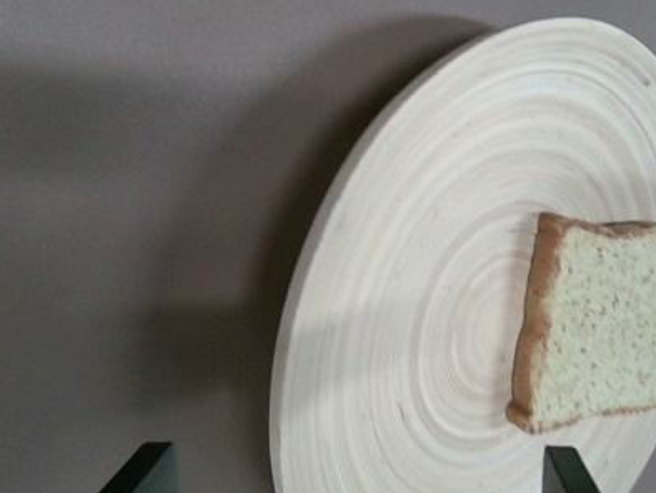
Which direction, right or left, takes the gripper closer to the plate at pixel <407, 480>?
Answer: right
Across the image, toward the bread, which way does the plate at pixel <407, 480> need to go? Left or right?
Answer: right
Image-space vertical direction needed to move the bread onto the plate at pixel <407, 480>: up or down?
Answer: down
